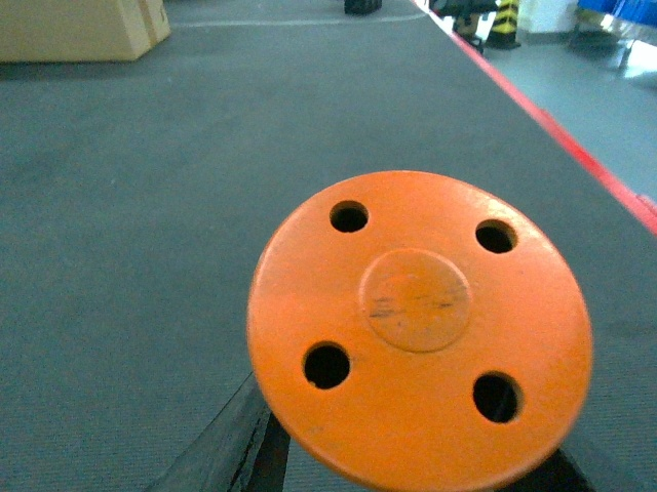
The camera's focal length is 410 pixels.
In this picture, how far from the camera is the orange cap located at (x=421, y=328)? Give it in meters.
That's 0.065 m.
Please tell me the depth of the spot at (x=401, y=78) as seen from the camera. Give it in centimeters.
It's 84.4 cm away.
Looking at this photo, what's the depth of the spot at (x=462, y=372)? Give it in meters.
It's about 0.064 m away.
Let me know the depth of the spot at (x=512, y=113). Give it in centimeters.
69.9 cm.
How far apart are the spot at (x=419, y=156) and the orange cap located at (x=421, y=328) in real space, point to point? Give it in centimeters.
It comes to 54.9 cm.
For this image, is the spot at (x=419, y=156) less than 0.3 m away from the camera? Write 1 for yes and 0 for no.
0
